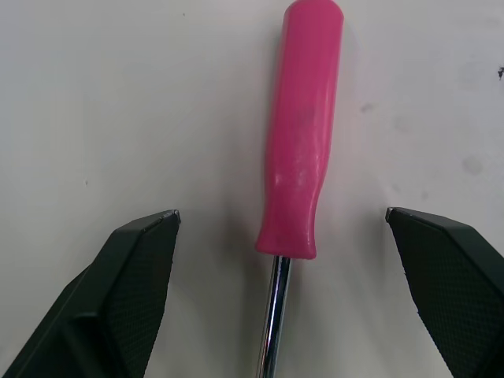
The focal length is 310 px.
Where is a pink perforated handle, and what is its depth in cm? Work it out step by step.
Pixel: (298, 147)
Opposite edges: (271, 123), (331, 131)
Span in the image = √((331 - 271)² + (131 - 123)²) = 61 px
Actual span ≈ 1.9 cm
Distance = focal length × actual span / span in the image = 310 × 1.9 / 61 = 9.7 cm
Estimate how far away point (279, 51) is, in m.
0.112
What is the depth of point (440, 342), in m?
0.074
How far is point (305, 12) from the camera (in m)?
0.099
